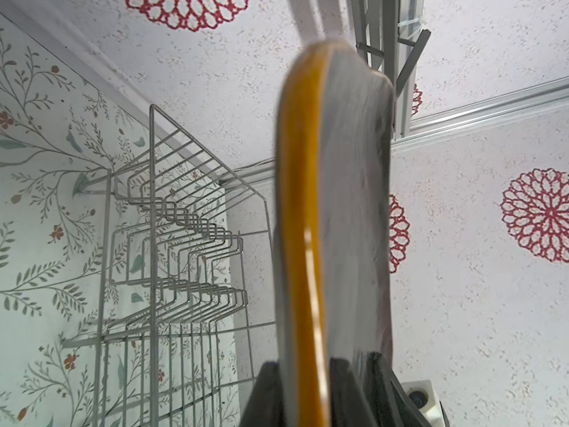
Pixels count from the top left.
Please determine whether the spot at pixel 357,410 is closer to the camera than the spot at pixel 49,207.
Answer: yes
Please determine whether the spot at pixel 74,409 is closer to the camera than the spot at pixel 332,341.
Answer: no
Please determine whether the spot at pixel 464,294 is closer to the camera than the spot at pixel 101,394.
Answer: no
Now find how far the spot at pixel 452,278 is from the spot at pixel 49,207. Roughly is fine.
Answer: approx. 638 millimeters
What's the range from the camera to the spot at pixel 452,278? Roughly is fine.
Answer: approx. 642 millimeters
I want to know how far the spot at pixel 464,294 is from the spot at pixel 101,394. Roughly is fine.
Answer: approx. 584 millimeters
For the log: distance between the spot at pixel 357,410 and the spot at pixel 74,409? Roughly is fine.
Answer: approx. 358 millimeters
